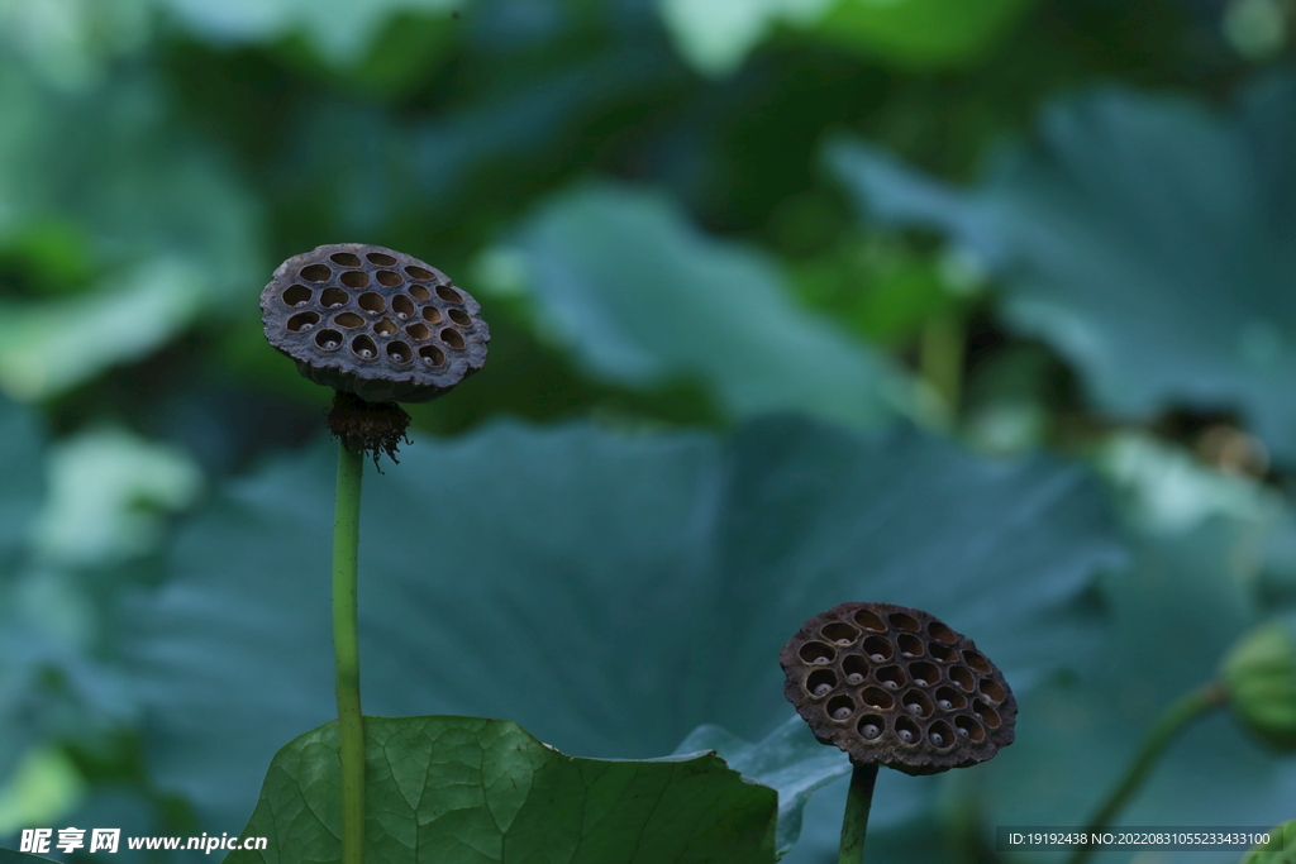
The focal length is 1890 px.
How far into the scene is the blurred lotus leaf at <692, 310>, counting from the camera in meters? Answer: Approx. 1.188 m
